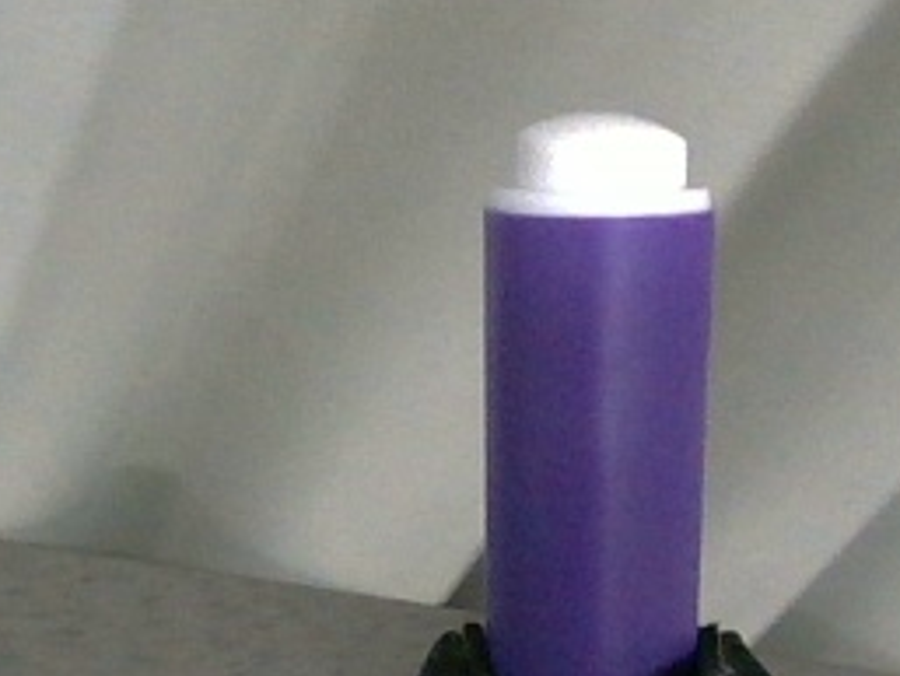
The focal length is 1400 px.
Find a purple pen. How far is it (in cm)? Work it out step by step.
Pixel: (600, 243)
Endpoints: (495, 665), (688, 665)
Apparent span = 688 - 495 = 193 px
Actual span: about 1.3 cm
Depth = focal length * actual span / apparent span = 1400 * 1.3 / 193 = 9.4 cm
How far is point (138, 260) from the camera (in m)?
0.38
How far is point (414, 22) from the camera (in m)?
0.36
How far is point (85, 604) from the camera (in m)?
0.43
